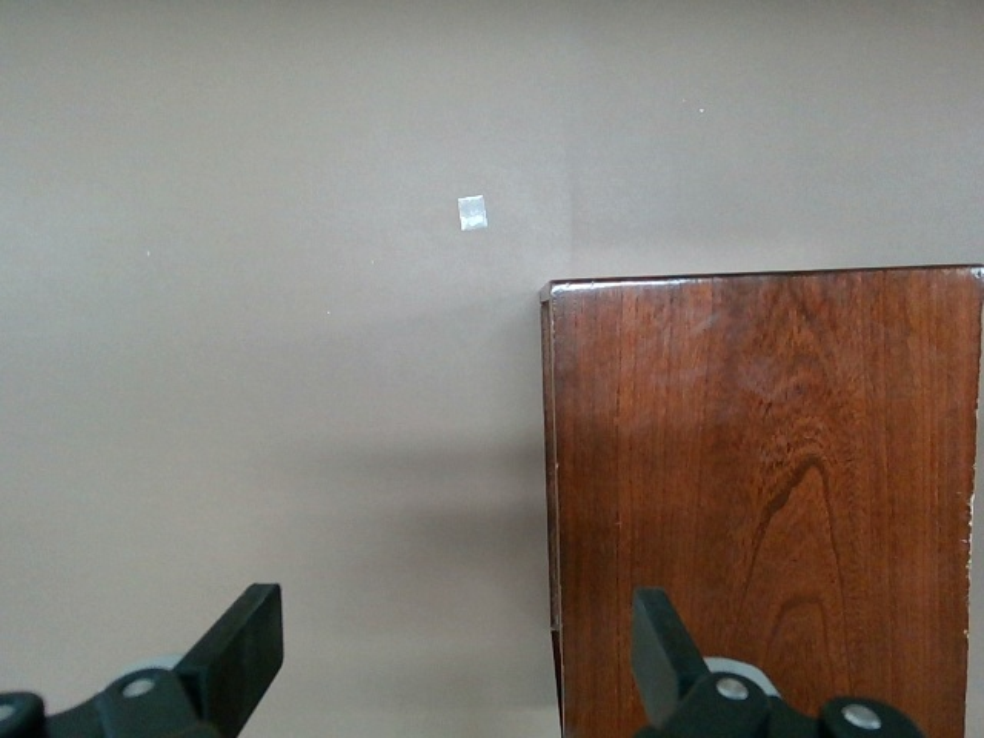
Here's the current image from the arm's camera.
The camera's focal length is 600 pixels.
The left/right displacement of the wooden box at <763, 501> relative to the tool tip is 7 inches to the right.
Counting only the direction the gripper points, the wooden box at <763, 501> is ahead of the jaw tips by 8 inches.
